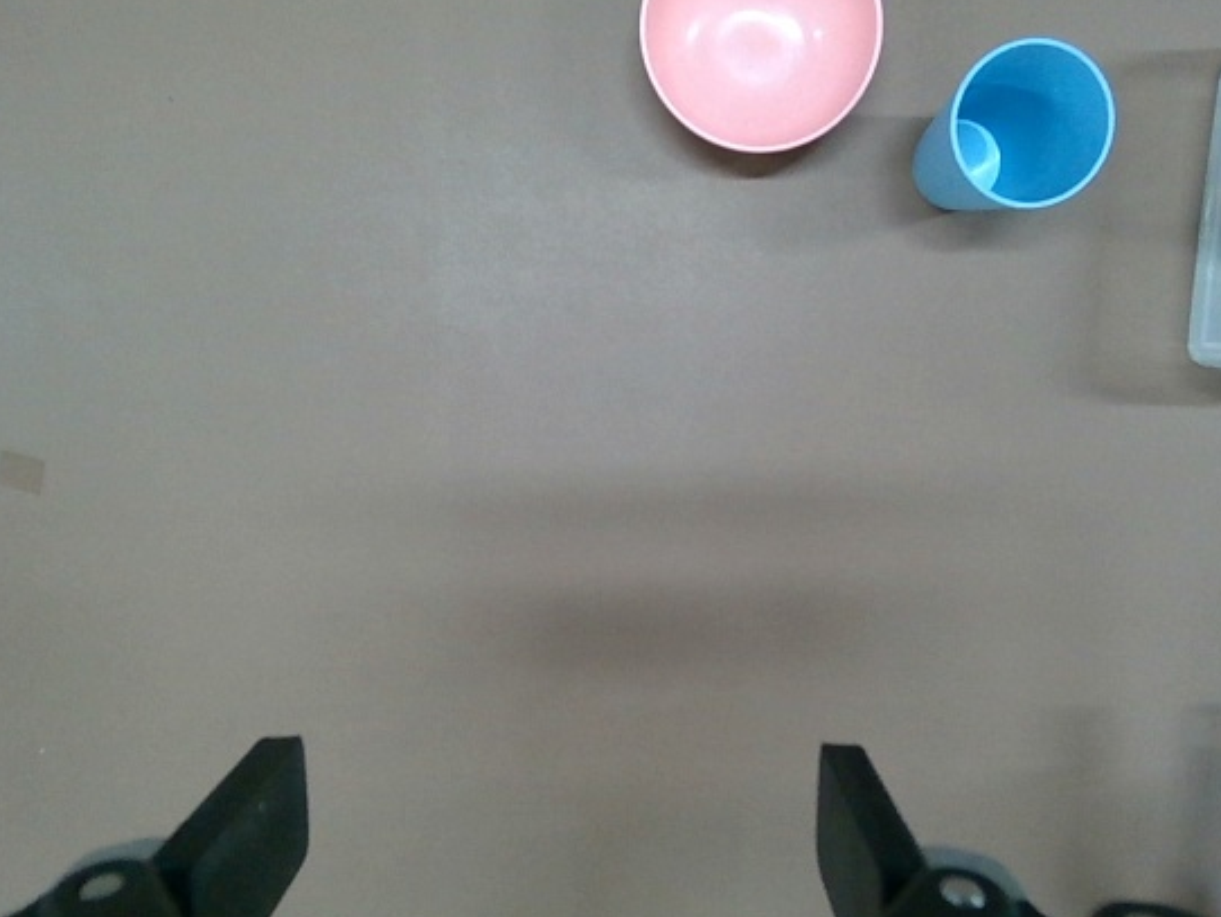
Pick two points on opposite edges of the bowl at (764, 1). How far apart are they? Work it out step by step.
Real size ≈ 13.3 cm
Edge pixels: (640, 27), (881, 27)
Size in the image = 881 - 640 = 241 px
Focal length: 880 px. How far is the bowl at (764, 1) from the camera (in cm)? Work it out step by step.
Depth = focal length · real size / size in the image = 880 · 13.3 / 241 = 48.6 cm
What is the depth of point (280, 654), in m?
0.579
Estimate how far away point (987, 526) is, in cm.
56.2
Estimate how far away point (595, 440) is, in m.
0.558
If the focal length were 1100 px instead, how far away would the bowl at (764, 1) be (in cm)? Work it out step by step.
Depth = focal length · real size / size in the image = 1100 · 13.3 / 241 = 60.7 cm
